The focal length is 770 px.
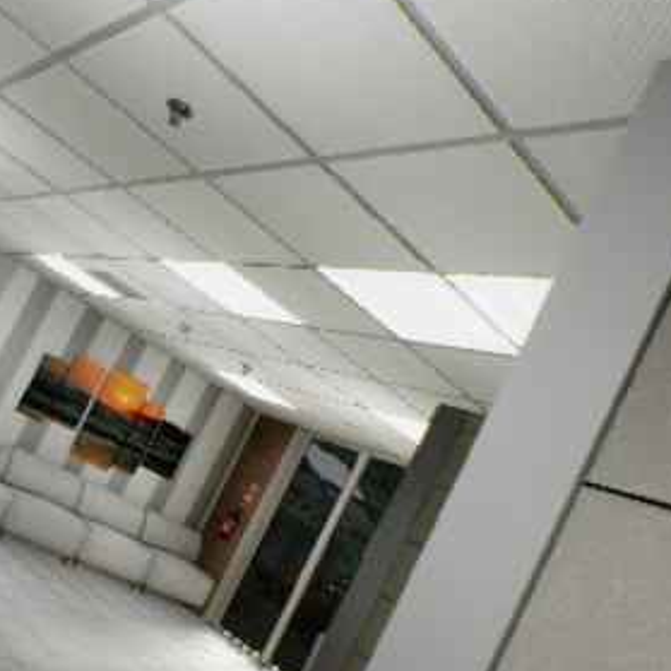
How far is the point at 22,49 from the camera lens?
12.7 ft

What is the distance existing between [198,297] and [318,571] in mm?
5055

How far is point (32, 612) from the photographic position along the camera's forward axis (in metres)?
6.44

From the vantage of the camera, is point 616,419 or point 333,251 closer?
point 616,419

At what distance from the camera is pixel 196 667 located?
7769mm

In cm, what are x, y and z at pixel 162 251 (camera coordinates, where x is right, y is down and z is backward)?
(-143, -67, -620)

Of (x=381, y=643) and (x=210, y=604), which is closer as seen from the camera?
(x=381, y=643)

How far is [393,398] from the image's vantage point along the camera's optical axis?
24.5 ft

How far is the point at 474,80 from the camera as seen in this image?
2.79 m

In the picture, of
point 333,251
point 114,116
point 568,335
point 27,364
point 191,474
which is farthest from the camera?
point 191,474

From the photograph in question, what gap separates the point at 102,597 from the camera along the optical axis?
8.72 m

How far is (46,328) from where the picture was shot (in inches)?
391

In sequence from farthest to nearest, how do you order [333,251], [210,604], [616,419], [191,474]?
[191,474] → [210,604] → [333,251] → [616,419]

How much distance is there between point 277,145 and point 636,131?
1779 millimetres

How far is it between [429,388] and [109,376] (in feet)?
18.4

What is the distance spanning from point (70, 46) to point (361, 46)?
5.33 ft

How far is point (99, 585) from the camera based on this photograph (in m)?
9.40

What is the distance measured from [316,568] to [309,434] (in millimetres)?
2084

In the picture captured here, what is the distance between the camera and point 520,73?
268cm

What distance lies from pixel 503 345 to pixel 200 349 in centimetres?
534

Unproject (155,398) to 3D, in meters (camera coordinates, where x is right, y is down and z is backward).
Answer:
(-2.72, 0.95, -11.22)

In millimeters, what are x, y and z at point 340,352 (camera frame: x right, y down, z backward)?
(-8, 170, -6772)
